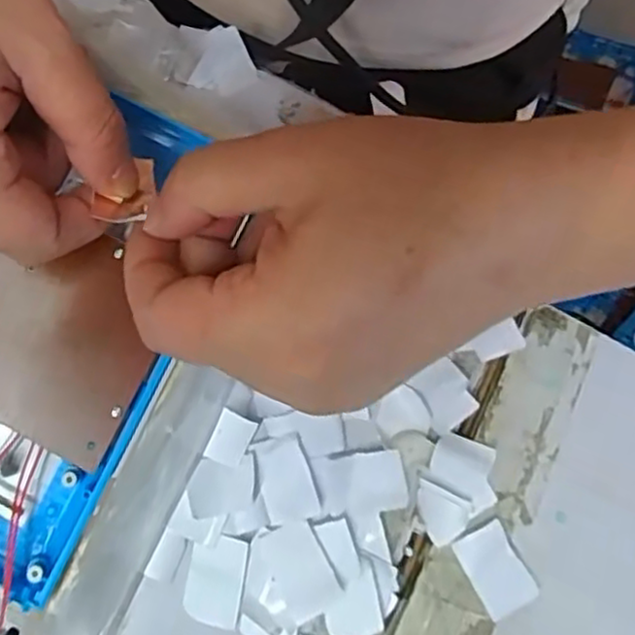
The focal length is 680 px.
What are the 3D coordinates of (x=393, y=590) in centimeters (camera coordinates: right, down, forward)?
(2.2, 9.4, 28.4)

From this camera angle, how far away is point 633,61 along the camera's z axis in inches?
37.04

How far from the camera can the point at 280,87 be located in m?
0.293

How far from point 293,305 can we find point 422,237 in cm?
3.6

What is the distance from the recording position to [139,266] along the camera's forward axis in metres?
0.200

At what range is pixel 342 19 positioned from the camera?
319 mm

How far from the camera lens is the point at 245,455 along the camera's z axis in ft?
0.900

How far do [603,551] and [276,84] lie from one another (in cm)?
21.8

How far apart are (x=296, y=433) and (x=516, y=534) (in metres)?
0.085

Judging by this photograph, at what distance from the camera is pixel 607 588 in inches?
11.55

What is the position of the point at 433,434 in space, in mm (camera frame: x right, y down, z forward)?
(40, 40, 292)

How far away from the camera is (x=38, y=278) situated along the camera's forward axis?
0.753 ft

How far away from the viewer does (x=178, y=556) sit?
27.0 centimetres

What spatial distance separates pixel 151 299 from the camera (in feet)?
0.625

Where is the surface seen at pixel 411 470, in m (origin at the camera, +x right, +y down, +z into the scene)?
(0.031, 0.053, 0.287)

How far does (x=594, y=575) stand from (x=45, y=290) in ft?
0.731
